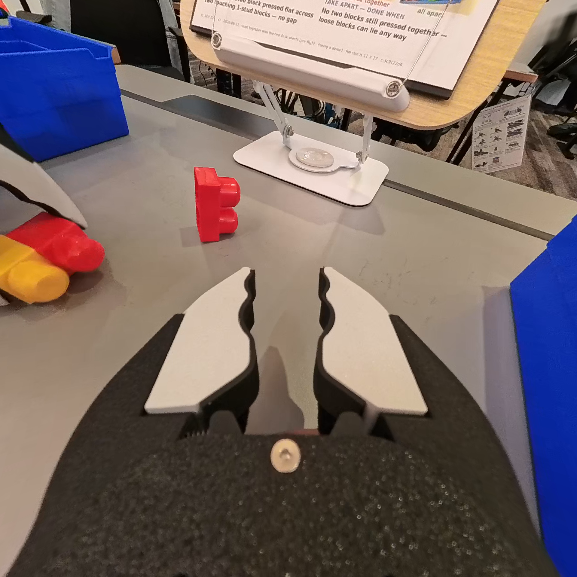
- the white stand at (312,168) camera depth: 370mm
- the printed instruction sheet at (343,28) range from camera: 225mm
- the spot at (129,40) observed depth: 1223mm
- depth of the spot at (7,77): 250mm
